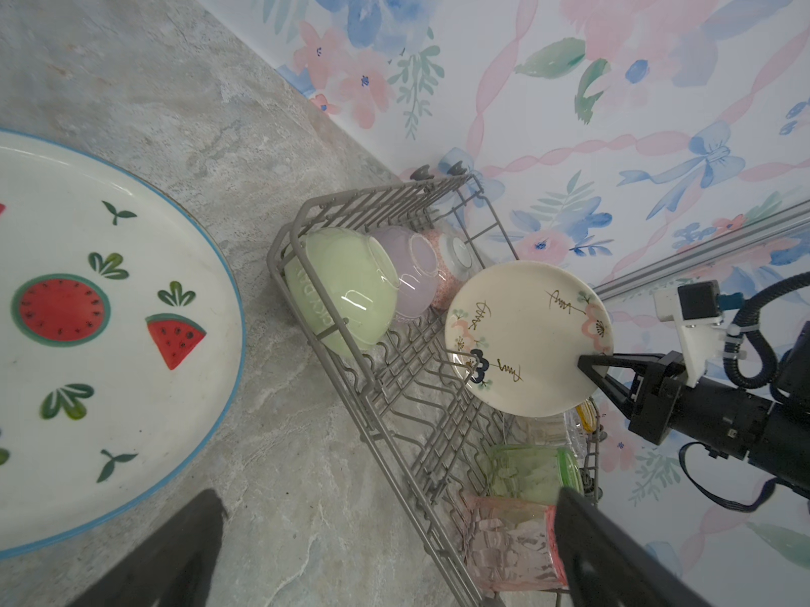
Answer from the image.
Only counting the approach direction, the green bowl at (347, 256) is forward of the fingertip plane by 19.5 cm.
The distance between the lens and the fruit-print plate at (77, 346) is 18.2 cm.
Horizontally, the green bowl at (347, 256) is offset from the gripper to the left.
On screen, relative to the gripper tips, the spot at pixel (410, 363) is higher.
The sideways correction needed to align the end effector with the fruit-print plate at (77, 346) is 16.5 cm to the left.
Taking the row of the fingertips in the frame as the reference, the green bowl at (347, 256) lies above it.
